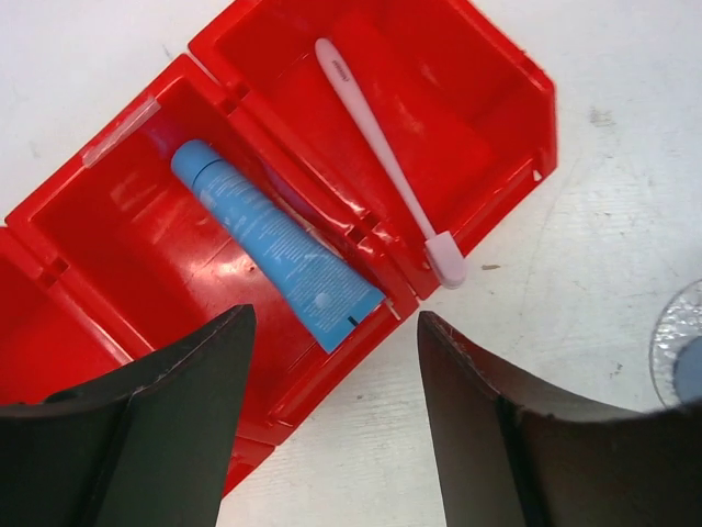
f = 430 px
what is distance between the red bin at 110,286 and the toothbrush at 384,153 -> 0.166 m
If I drew a straight line from the spot at pixel 461,247 to the spot at pixel 272,502, how long would it be? -> 0.206 m
camera to the red bin at 110,286 distance pls -> 0.218 m
Which is more close to camera, the spot at pixel 272,502 or the blue toothpaste tube at 274,246? -> The blue toothpaste tube at 274,246
